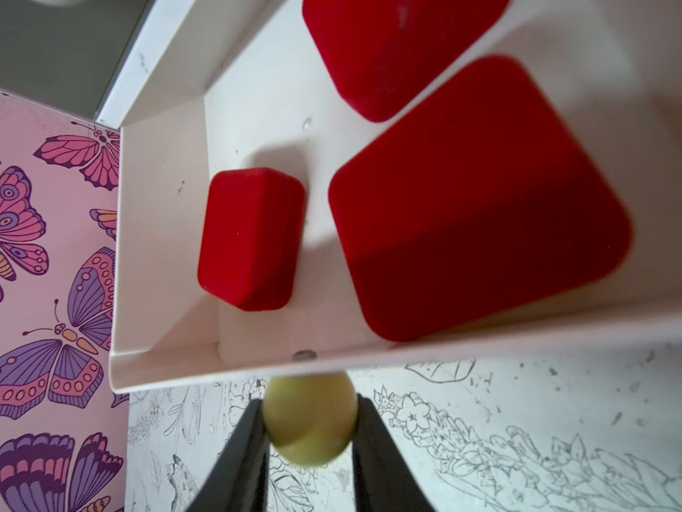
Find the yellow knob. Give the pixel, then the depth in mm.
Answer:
(308, 418), 75 mm

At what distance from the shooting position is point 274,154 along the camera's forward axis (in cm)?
15.0

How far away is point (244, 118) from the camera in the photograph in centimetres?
16.6

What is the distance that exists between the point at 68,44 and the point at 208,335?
0.514 ft

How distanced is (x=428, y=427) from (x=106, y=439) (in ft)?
1.977

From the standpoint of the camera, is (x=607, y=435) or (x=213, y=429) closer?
(x=607, y=435)

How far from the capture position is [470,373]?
0.540 feet

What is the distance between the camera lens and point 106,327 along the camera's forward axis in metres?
0.505

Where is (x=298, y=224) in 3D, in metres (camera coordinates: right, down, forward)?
(-0.021, -0.014, 0.139)

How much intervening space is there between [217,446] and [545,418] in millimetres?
294

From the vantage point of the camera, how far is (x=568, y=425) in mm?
140

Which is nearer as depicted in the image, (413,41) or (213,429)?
(413,41)

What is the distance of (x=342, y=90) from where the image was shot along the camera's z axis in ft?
0.357

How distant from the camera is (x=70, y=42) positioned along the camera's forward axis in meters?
0.107

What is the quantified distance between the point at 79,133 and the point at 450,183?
723mm

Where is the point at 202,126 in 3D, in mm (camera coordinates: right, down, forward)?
(-98, -85, 193)

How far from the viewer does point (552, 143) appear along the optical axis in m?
0.076

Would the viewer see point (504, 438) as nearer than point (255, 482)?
No
